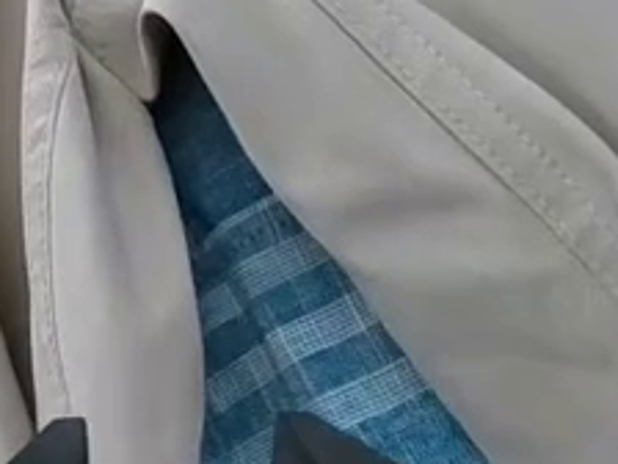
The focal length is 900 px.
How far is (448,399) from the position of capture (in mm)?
190

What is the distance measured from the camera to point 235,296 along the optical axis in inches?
8.08

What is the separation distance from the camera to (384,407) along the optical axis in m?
0.189

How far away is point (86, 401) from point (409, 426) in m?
0.066

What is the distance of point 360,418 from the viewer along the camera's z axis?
0.627 ft

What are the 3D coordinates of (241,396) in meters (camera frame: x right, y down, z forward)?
(-0.016, 0.037, 0.201)

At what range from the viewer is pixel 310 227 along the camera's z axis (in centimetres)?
18.7

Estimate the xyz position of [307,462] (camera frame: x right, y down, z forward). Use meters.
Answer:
(0.000, 0.023, 0.092)

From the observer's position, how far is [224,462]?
0.200 m

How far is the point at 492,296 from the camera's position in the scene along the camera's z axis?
17.9 cm

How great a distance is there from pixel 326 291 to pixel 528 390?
4.4cm

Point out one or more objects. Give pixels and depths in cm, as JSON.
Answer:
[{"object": "blue checked cloth", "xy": [321, 371], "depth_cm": 19.4}]

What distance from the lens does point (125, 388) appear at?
0.589ft
